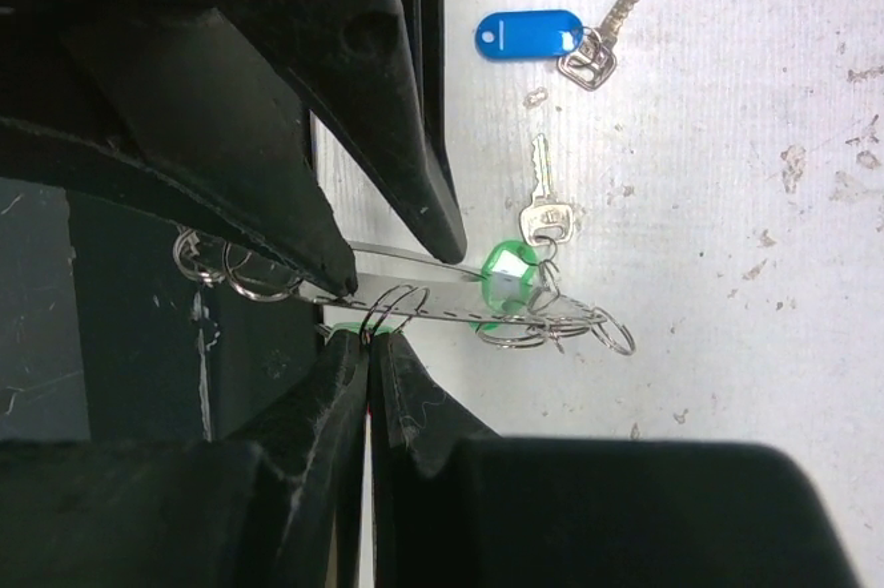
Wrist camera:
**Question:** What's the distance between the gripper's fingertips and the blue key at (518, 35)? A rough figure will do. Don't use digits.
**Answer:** nineteen centimetres

